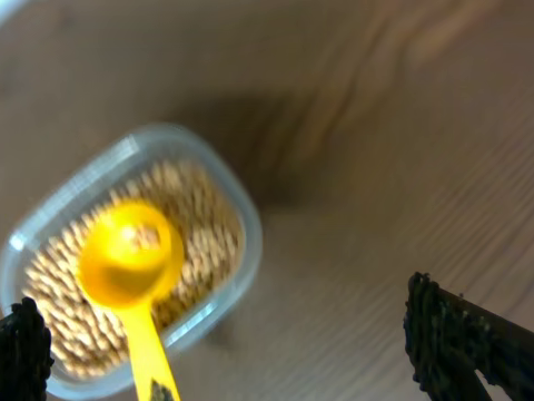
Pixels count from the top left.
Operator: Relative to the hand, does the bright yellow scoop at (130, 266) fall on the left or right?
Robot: left
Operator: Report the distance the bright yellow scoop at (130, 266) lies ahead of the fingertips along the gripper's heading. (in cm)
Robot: 11.4
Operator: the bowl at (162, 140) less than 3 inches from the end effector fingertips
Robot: no
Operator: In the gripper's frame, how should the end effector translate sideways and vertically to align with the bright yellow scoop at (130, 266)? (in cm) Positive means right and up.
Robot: (-5.3, -6.0)
